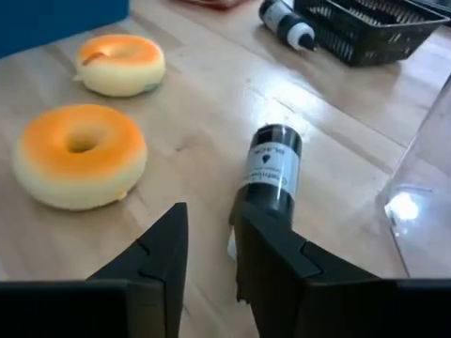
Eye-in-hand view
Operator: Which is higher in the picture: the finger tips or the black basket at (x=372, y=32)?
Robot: the black basket at (x=372, y=32)
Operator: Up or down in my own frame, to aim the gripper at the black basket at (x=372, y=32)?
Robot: up
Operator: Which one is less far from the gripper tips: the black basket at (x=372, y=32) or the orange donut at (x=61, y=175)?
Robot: orange donut
